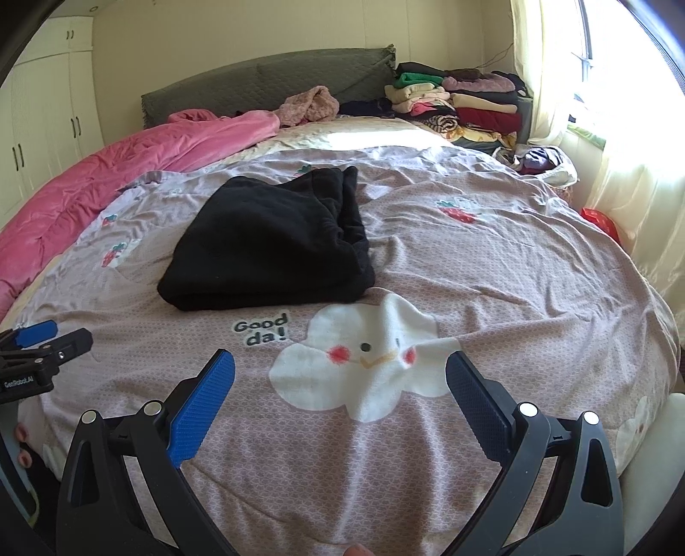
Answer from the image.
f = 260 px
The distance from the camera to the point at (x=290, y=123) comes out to 138 cm.
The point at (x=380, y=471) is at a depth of 12 cm.
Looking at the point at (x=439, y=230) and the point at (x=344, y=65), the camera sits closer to the point at (x=439, y=230).
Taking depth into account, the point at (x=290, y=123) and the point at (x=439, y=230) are 147 cm apart.
